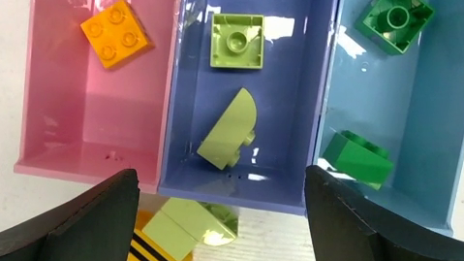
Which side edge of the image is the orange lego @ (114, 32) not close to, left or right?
right
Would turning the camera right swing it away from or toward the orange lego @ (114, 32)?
away from
